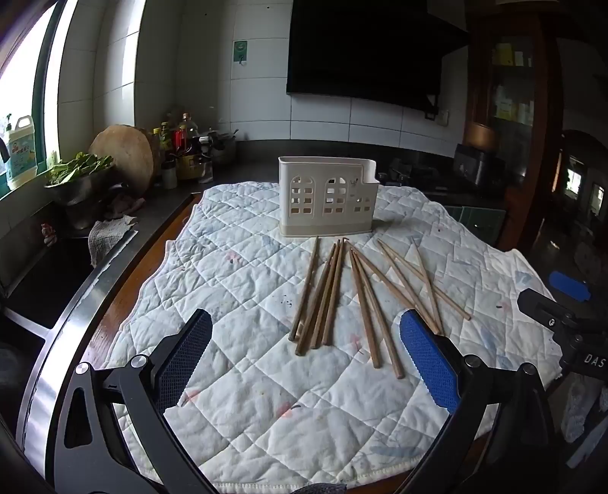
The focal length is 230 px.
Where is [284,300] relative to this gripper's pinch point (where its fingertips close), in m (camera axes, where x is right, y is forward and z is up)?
(-0.028, 0.170, -0.037)

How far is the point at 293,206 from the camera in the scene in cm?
41.7

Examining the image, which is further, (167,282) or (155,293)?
(167,282)

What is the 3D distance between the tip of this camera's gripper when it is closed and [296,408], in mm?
122

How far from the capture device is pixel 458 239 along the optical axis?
47.4 cm

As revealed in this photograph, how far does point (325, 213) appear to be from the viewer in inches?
17.00

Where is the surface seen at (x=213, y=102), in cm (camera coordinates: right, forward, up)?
(-49.6, 101.1, 76.6)

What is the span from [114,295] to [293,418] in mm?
367

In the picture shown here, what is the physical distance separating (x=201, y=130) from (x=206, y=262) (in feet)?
3.464

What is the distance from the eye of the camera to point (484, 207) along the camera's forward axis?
90.7 cm

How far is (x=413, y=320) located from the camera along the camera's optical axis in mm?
95

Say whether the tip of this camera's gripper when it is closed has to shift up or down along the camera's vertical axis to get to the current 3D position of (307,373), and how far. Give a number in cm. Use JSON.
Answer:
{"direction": "down", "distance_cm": 9.3}

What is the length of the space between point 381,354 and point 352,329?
0.047 m

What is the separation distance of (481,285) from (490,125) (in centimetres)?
137.4

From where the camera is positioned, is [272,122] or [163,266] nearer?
[163,266]

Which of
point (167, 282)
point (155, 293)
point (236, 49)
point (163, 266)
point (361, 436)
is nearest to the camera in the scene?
point (361, 436)

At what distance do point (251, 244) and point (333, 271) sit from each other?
16.1 cm

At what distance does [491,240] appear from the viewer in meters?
1.020

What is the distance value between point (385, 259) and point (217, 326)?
0.287 meters

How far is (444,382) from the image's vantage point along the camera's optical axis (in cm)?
6.1

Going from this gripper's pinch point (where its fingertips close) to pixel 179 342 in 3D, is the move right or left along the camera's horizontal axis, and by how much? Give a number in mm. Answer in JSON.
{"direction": "left", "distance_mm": 49}

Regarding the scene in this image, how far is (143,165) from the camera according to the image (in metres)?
0.610

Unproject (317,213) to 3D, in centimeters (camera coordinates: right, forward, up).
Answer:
(2.1, 42.9, 5.9)

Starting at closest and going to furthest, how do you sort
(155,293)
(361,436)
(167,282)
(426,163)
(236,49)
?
(361,436)
(155,293)
(167,282)
(236,49)
(426,163)

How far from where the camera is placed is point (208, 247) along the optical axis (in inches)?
15.75

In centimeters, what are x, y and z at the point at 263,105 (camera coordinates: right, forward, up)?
(-22.9, 106.4, 74.1)

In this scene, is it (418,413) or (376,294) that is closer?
(418,413)
